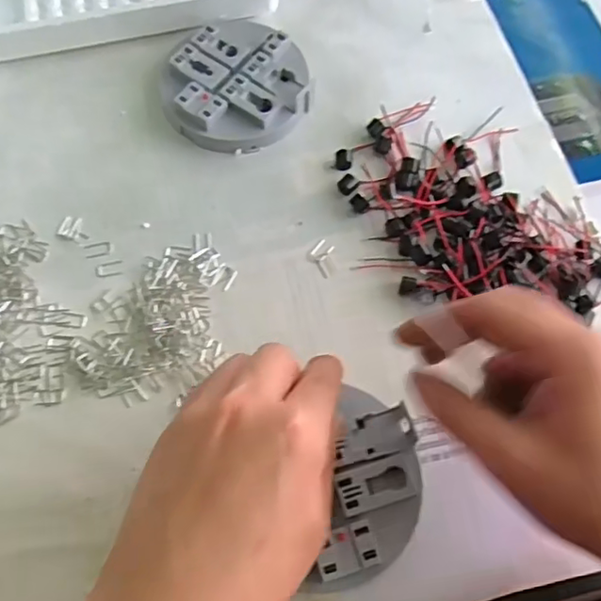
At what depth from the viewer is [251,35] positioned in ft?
1.355

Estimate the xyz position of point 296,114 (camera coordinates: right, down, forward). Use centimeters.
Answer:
(-0.3, -12.9, 40.4)

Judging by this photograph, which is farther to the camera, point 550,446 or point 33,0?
point 33,0

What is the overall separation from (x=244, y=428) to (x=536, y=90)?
345 mm

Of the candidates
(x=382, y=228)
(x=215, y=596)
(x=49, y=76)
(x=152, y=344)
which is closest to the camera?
(x=215, y=596)

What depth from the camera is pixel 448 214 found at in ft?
1.205

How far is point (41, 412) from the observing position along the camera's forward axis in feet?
1.066

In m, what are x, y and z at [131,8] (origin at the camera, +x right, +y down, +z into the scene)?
(-0.121, -0.209, 0.417)

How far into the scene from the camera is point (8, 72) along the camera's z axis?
0.420m

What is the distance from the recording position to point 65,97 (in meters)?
0.410

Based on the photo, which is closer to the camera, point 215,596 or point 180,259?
point 215,596

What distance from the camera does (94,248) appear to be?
36.7 cm

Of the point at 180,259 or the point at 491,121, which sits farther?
the point at 491,121

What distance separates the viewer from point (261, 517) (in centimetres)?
20.9

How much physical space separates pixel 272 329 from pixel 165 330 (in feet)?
0.205

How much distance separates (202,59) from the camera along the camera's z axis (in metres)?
0.402

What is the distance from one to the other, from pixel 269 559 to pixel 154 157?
0.277m

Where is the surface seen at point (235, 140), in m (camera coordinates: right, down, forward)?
(-0.043, -0.106, 0.389)

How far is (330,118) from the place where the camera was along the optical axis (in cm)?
40.8

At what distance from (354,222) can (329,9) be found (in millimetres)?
188

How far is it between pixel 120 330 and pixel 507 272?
232mm

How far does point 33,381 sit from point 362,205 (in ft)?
0.731

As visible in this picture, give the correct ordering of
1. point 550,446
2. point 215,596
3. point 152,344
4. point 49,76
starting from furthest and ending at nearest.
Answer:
point 49,76, point 152,344, point 550,446, point 215,596
